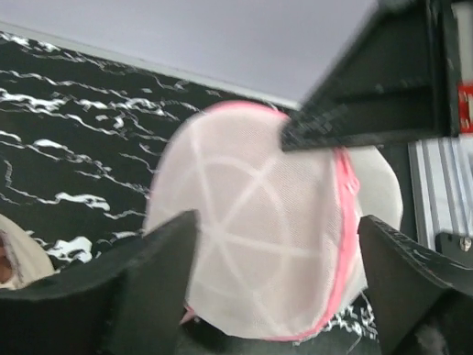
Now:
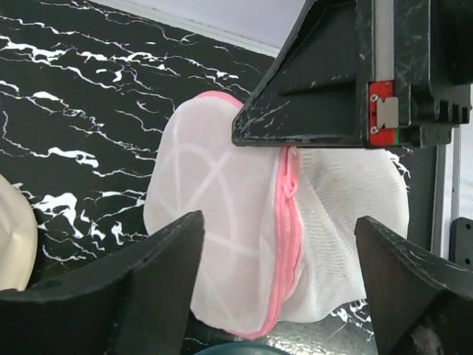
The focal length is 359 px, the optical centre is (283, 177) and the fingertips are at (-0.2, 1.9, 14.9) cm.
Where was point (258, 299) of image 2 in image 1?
[313, 297]
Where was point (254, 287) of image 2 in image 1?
[308, 286]
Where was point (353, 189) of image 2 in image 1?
[376, 194]
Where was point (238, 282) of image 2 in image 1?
[288, 286]
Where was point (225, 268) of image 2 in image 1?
[273, 274]
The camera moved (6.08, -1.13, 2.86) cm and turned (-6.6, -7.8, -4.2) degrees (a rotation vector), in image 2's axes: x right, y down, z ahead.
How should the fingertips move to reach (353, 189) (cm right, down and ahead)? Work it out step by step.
Match in image 1: (376, 194)
Lens distortion: small
Corrected for the turn = (376, 194) rotated by (6.6, 7.8, 4.2) degrees = (430, 161)
Disparity in x = 430 - 353 = 77 px
Pixels from centre = 430 - 283 = 147 px
Depth = (focal length · move right - pixels from centre · move ahead) / disparity = (359 · 6.08 - 147 · 2.86) / 77 = (2182.72 - 420.42) / 77 = 1762.3 / 77 = 22.9 cm
Right of the camera = (x - centre x) · depth / focal length = (353 - 283) · 22.9 / 359 = 4.5 cm
Down from the camera = (y - centre y) · depth / focal length = (189 - 177) · 22.9 / 359 = 0.8 cm
Offset = (right, down, depth) - fingertips = (4.5, 0.8, 22.9) - (-0.2, 1.9, 14.9) = (4.7, -1.1, 8.0) cm
Would the fingertips close on that exact spot? no
